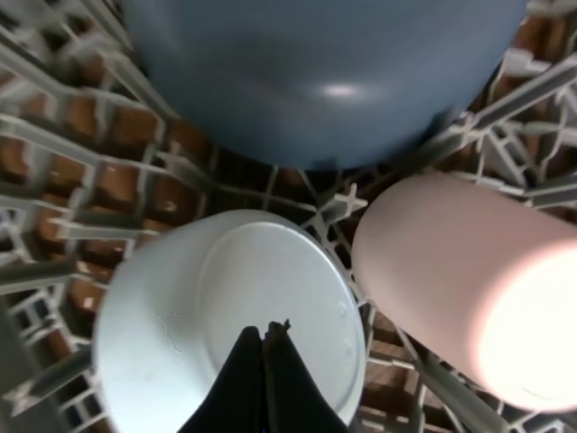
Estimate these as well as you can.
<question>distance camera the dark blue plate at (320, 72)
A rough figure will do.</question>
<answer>16cm</answer>
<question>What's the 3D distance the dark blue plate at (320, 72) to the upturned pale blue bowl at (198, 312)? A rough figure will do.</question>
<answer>10cm</answer>
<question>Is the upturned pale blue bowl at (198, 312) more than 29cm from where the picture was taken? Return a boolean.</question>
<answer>false</answer>
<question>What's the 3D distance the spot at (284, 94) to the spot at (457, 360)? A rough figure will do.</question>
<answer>12cm</answer>
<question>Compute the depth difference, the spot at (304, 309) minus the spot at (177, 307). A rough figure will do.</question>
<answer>3cm</answer>
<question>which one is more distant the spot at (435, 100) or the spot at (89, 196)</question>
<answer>the spot at (89, 196)</answer>
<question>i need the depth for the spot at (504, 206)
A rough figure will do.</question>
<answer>15cm</answer>
